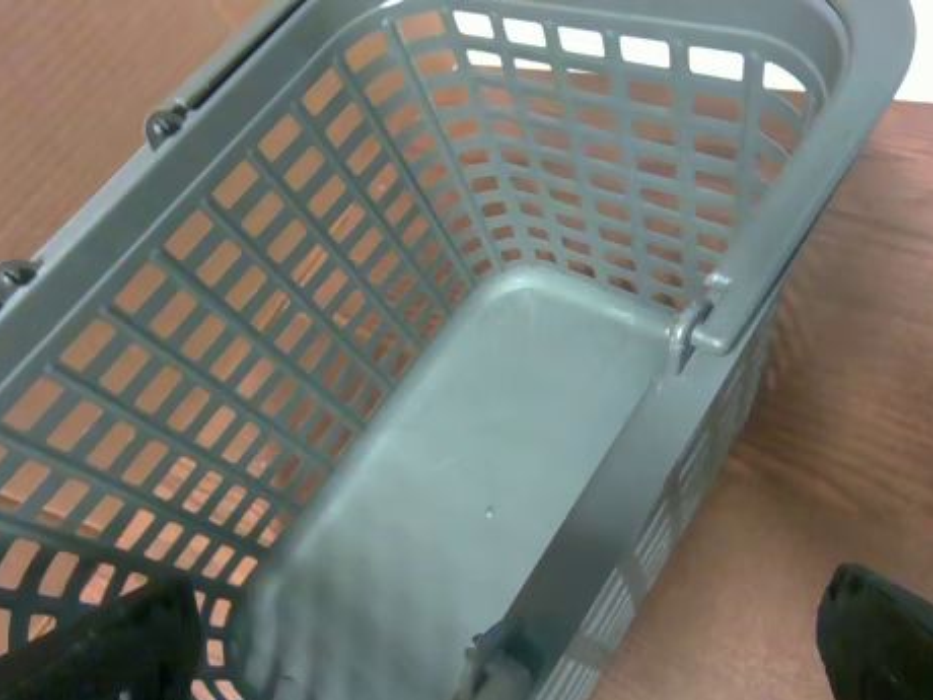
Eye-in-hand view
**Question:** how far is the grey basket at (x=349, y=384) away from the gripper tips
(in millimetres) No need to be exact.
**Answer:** 386

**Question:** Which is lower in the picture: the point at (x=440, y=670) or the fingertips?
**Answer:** the point at (x=440, y=670)

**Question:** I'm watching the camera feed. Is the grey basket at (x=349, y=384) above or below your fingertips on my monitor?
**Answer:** above

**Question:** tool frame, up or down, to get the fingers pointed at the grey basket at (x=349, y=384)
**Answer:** down

